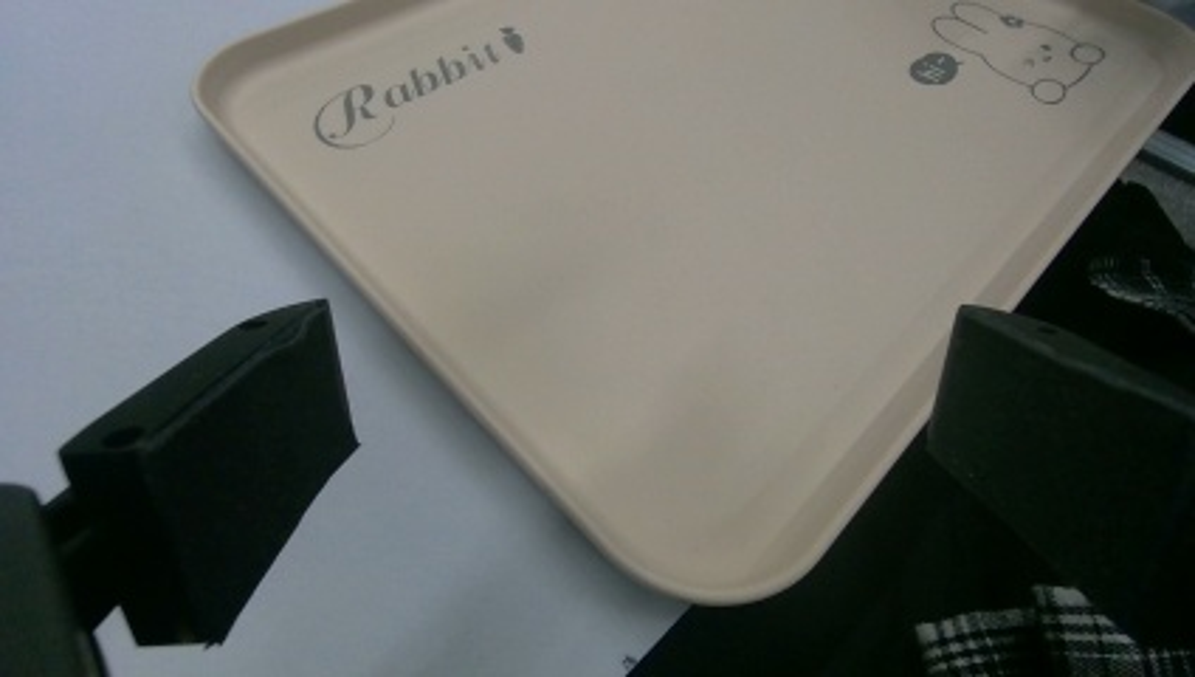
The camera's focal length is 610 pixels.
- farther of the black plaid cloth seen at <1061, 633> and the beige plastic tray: The beige plastic tray.
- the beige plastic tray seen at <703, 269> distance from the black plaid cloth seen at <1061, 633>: 0.134 meters.
